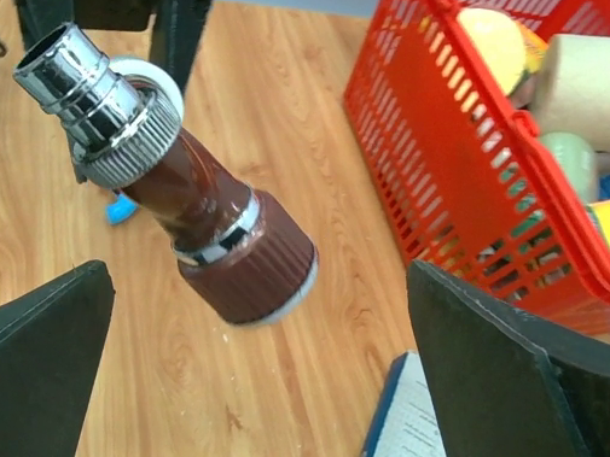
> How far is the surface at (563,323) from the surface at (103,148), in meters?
0.456
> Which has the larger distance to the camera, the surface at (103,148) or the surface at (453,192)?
surface at (453,192)
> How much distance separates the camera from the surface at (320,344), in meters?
0.518
